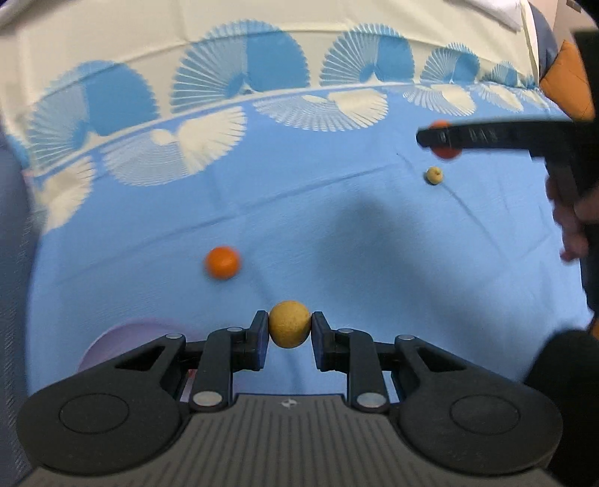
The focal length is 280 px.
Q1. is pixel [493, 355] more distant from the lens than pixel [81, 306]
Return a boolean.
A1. false

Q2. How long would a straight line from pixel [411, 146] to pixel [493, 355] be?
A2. 13.8 inches

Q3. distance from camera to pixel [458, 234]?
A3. 12.5 inches

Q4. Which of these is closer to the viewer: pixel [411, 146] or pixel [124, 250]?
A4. pixel [124, 250]

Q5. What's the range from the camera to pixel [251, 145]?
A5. 16.7 inches

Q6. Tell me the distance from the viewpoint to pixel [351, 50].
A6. 18.7 inches

